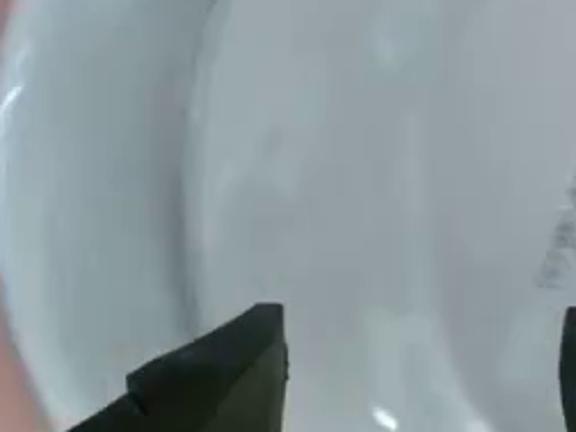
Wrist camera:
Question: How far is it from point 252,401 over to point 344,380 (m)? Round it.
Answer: 0.06m

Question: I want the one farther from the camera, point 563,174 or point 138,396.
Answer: point 563,174

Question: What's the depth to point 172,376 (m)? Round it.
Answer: 0.08m

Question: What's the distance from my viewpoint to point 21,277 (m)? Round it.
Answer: 0.13m

